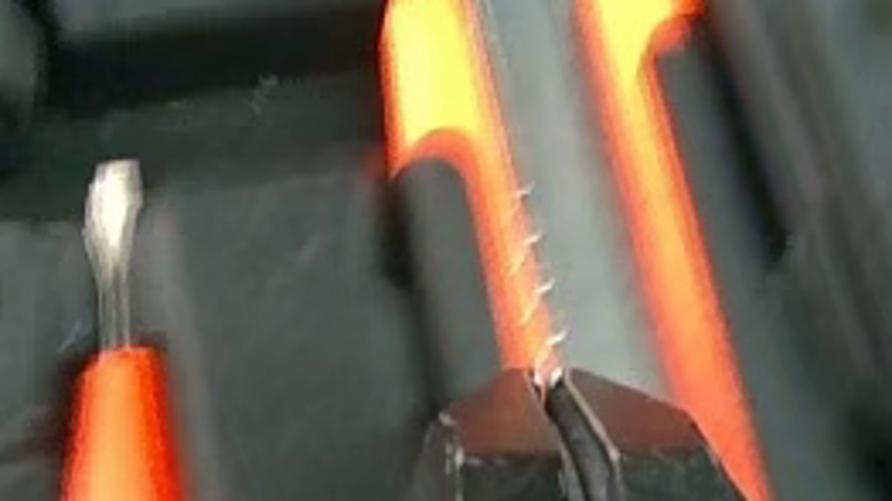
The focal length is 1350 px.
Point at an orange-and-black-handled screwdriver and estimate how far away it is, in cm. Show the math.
Position in the image: (532, 155)
Endpoints: (401, 199), (680, 159)
Apparent size = √((680 − 401)² + (199 − 159)²) = 282 px
Actual size ≈ 2.4 cm
Distance = focal length × actual size ÷ apparent size = 1350 × 2.4 ÷ 282 = 11.5 cm
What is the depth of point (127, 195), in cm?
11.8
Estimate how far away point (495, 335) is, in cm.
10.8
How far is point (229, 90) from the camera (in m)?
0.133
